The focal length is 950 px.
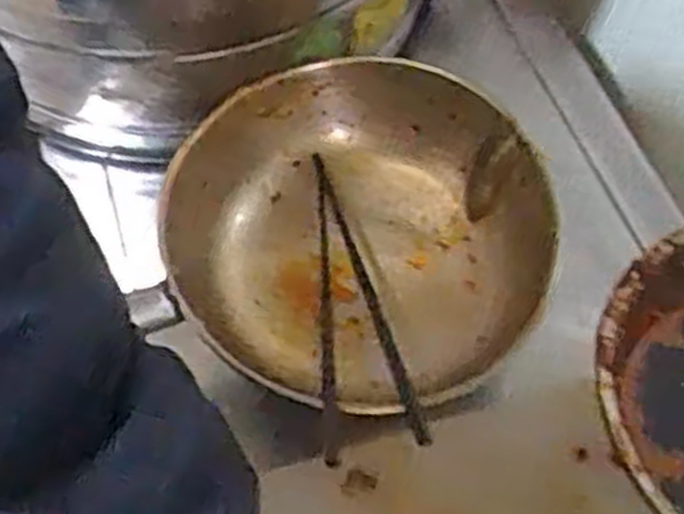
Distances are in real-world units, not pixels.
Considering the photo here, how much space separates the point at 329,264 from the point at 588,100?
0.231 metres

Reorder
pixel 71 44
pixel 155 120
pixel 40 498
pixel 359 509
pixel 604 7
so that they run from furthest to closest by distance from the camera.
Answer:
pixel 604 7 > pixel 155 120 > pixel 71 44 > pixel 359 509 > pixel 40 498

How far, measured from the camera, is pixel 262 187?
2.125ft

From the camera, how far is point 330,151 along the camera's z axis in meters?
0.638

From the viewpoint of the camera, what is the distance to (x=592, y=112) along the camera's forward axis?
0.682 meters

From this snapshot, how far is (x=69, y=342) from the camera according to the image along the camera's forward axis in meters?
0.350

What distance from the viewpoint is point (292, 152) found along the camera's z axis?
64.1 cm

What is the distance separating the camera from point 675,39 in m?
0.832

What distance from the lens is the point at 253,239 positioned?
0.631 meters

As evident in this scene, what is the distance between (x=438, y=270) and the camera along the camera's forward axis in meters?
0.614

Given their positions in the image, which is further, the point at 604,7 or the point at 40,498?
the point at 604,7

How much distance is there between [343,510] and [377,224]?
19.5 centimetres

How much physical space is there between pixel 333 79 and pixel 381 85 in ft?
0.103

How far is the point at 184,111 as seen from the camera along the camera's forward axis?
0.621 metres

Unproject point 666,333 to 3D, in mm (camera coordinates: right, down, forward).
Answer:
(185, 44, 541)

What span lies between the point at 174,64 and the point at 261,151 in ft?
0.283

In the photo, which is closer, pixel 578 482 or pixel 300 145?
pixel 578 482

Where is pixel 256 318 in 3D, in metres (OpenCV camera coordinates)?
(-0.053, 0.038, 0.596)

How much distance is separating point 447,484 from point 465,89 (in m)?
0.239

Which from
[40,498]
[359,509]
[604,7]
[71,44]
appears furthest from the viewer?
[604,7]

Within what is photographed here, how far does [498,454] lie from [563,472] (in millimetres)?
37

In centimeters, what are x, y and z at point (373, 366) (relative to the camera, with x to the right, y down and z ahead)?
(1.9, 6.6, 57.8)

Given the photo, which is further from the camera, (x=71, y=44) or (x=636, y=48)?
(x=636, y=48)
